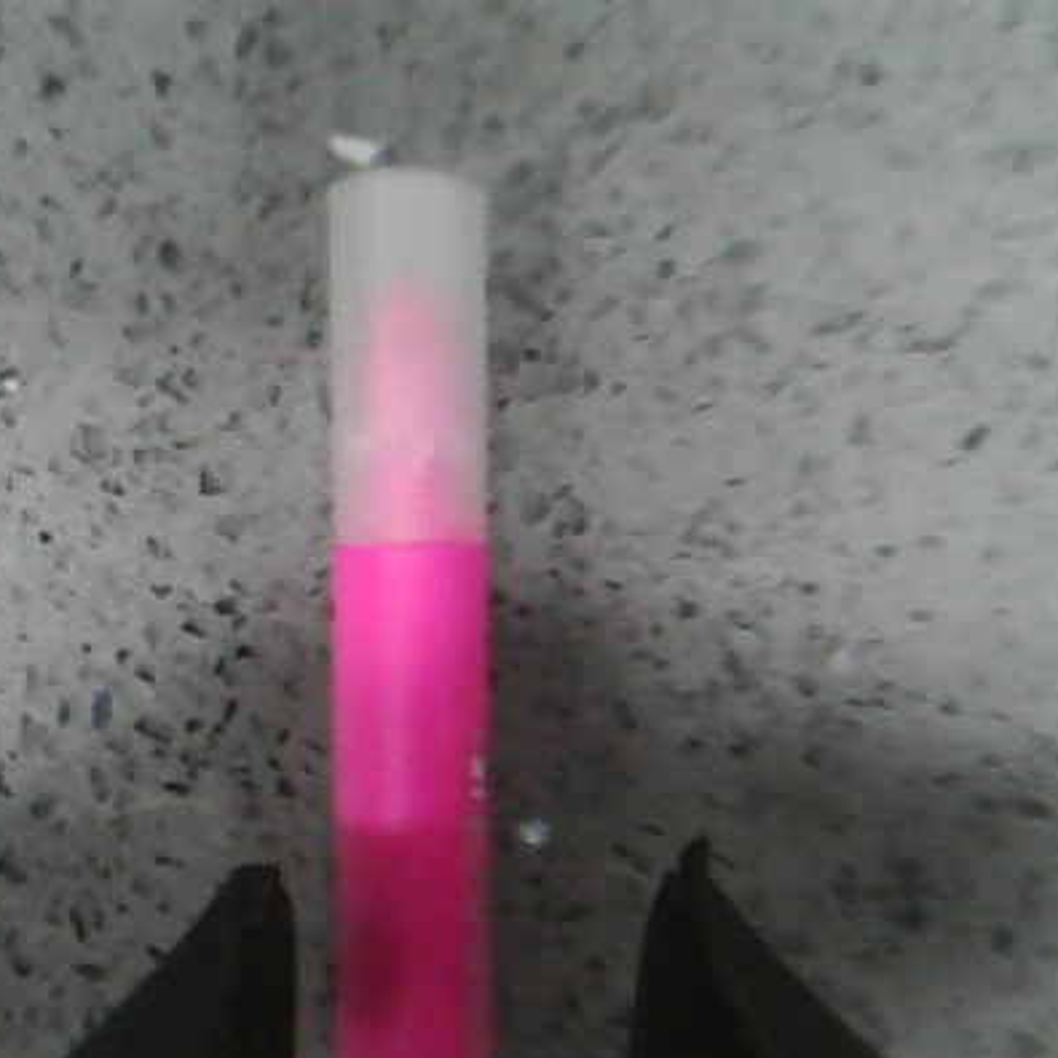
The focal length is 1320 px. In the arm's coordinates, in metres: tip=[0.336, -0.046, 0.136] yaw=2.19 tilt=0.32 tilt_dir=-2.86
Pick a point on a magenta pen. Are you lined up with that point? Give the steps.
Magenta pen: at (411, 807)
Where the gripper would land: (471, 959)
Error right in the picture ≈ -0.006 m
Error up in the picture ≈ 0.013 m
Picture right, in the arm's axes = (cos(yaw), sin(yaw)) = (cos(2.19), sin(2.19)) = (-0.580, 0.814)
Picture up, in the arm's axes = (-sin(yaw), cos(yaw)) = (-0.814, -0.580)
Move = error right · picture right + error up · picture up = -0.006 · (-0.580, 0.814) + 0.013 · (-0.814, -0.580) = (-0.007, -0.012) m
New position = tip + move = (0.336, -0.046) + (-0.007, -0.012) = (0.329, -0.058) m
Length of the move = √((-0.007)² + (-0.012)²) = 0.014 m
Lined up (within 0.02 m)? 0.014 < 0.02, so yes
